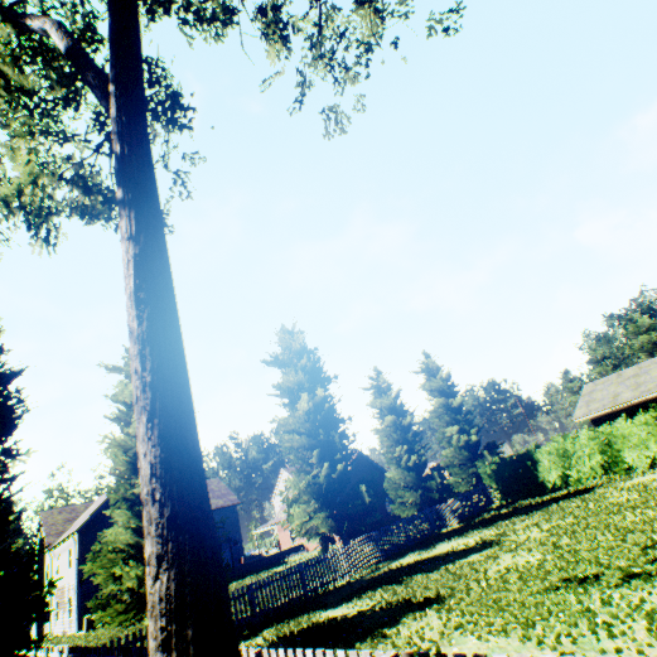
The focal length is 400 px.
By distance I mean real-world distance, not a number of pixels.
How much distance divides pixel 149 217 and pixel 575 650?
8768 millimetres

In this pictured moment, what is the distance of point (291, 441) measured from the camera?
2324cm

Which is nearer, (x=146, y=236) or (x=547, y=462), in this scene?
(x=146, y=236)

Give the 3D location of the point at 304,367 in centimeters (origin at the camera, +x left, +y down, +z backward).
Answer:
(152, 229, -2461)

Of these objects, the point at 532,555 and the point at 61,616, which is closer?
the point at 532,555

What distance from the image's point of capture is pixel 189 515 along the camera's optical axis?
3.78m

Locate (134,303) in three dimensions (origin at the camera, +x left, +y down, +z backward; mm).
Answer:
(2193, -294, -4438)

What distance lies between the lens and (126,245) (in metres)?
4.72

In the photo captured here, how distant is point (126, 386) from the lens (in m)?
19.2

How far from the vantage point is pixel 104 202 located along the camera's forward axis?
7218 mm

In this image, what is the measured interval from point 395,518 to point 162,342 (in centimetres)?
4564

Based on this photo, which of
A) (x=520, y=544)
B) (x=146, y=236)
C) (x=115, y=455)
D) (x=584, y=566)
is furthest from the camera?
(x=115, y=455)

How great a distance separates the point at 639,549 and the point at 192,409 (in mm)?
11040

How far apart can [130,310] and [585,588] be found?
10.1 m

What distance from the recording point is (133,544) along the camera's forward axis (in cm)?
1527

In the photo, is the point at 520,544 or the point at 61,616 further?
the point at 61,616

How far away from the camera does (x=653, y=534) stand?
10.8m

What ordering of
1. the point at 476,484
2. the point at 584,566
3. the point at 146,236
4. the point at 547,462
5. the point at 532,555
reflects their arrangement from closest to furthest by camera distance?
the point at 146,236
the point at 584,566
the point at 532,555
the point at 547,462
the point at 476,484

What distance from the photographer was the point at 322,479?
71.8 ft

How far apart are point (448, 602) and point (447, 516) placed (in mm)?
15446

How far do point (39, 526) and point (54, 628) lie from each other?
1224 cm

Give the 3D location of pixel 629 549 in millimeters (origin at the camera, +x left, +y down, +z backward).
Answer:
(-7015, 5115, -10095)

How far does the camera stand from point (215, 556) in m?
3.79
